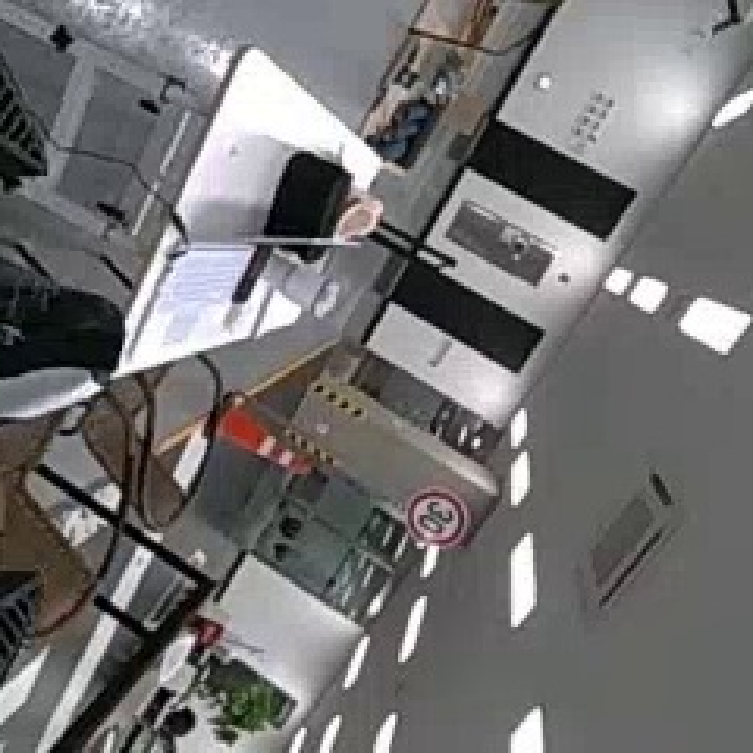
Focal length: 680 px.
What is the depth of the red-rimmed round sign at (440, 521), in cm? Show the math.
True size: about 45.3 cm
Edge pixels: (415, 497), (460, 541)
Size in pixels = sqrt((460 - 415)^2 + (541 - 497)^2) = 63 px
Distance from the camera = focal length * true size / size in pixels = 680 * 45.3 / 63 = 489.0 cm
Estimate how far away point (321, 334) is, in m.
7.821
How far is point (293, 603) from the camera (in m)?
9.230
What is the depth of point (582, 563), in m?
4.475
